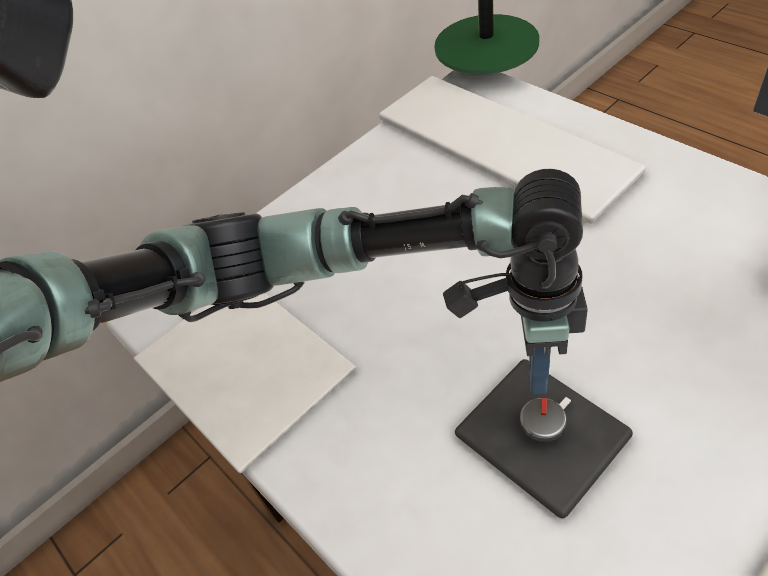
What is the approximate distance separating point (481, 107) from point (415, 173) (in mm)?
190

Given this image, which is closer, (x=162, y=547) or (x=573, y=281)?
(x=573, y=281)

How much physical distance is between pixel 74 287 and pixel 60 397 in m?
1.179

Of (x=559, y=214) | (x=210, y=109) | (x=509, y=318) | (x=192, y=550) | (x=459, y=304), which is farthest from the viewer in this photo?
(x=192, y=550)

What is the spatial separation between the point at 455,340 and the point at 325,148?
95.3cm

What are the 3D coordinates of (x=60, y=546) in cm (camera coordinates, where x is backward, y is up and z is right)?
(-156.4, -61.5, -76.9)

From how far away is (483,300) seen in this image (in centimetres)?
92.7

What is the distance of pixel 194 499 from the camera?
5.229 ft

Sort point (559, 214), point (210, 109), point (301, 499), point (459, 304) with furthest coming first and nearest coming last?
point (210, 109)
point (301, 499)
point (459, 304)
point (559, 214)

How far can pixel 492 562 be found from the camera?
0.701m

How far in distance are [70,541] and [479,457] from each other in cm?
123.6

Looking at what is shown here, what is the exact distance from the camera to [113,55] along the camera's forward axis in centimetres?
119.5

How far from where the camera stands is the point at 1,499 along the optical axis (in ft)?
4.959

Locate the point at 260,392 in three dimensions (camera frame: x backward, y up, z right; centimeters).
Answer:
(-87.0, -13.8, -16.3)

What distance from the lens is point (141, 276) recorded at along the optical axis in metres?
0.520

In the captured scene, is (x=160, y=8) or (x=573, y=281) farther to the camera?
(x=160, y=8)

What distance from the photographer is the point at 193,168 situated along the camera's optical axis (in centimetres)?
144.1

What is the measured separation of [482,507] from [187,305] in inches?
15.90

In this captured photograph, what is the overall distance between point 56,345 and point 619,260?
2.449ft

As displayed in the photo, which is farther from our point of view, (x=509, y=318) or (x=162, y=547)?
(x=162, y=547)

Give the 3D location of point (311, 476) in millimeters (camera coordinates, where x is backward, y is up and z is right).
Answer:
(-793, -227, -87)

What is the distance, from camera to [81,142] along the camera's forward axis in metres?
1.232

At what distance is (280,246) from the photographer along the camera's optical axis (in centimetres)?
60.3
